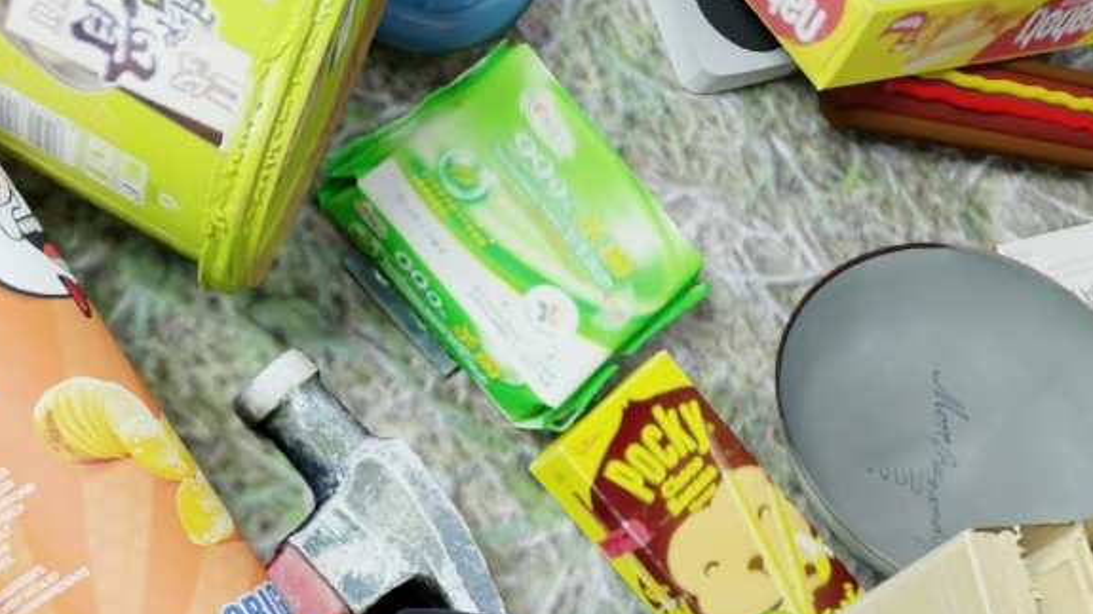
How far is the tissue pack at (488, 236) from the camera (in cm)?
58.8
